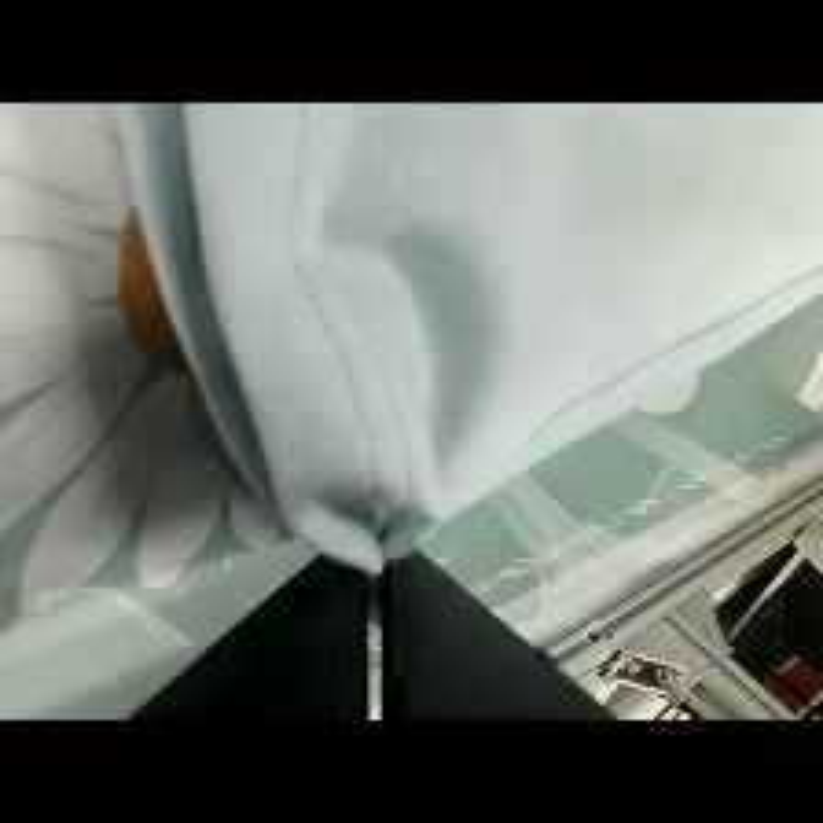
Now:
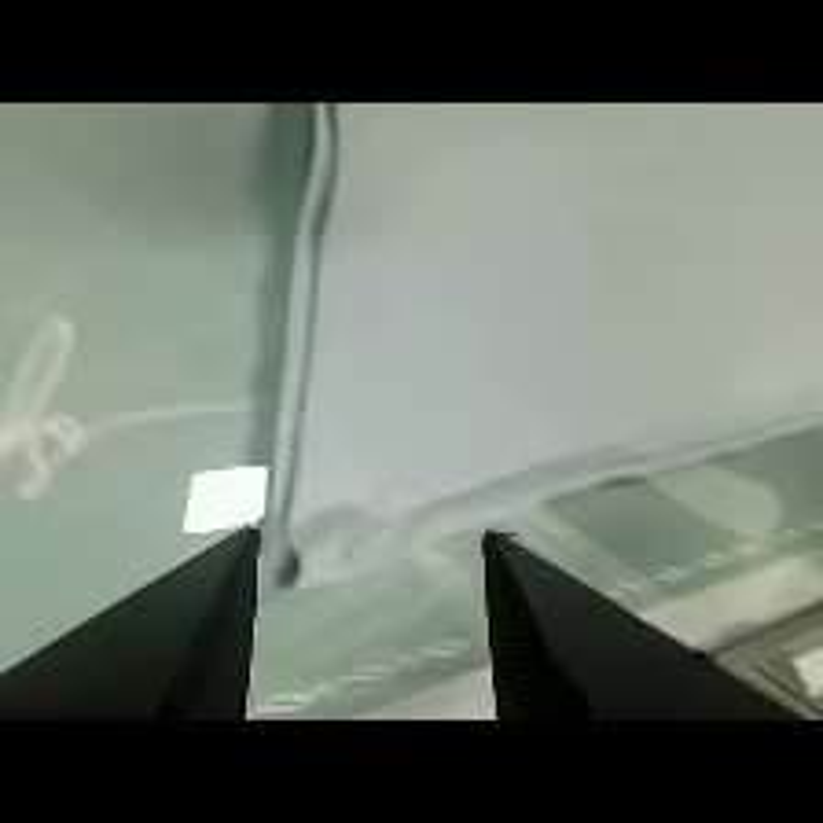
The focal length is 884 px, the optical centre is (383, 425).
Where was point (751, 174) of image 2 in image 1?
out of view
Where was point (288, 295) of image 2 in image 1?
out of view
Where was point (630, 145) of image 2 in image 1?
out of view
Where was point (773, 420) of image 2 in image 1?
out of view
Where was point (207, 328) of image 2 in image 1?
out of view
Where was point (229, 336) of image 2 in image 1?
out of view
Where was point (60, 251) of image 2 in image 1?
out of view
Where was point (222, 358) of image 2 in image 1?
out of view
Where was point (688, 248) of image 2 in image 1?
out of view
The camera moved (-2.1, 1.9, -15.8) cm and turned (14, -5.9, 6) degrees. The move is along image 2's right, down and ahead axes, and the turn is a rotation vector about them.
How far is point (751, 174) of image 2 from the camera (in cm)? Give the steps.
Same point in image 1: out of view, so can't triangulate
Depth ~ 30.7 cm
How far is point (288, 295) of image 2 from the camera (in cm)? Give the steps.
Same point in image 1: out of view, so can't triangulate
Depth ~ 22.2 cm
